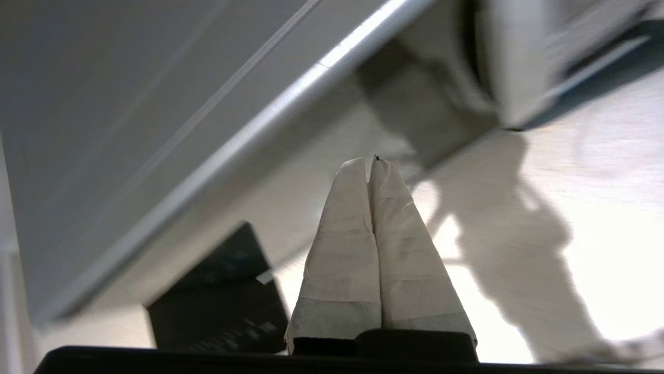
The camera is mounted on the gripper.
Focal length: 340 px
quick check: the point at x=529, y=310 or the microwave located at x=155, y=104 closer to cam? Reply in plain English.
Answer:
Out of the point at x=529, y=310 and the microwave located at x=155, y=104, closest to the camera is the microwave located at x=155, y=104.
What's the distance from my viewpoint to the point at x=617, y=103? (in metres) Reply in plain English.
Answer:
From where the picture was taken, the point at x=617, y=103 is about 0.31 metres away.
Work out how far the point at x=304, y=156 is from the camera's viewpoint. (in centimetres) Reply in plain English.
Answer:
The z-distance from the camera to the point at x=304, y=156 is 22 centimetres.
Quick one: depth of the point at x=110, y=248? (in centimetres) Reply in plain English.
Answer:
The depth of the point at x=110, y=248 is 20 centimetres.
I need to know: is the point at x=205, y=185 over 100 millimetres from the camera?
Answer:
Yes
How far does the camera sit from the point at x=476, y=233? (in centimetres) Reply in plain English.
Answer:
The point at x=476, y=233 has a depth from the camera of 36 centimetres.
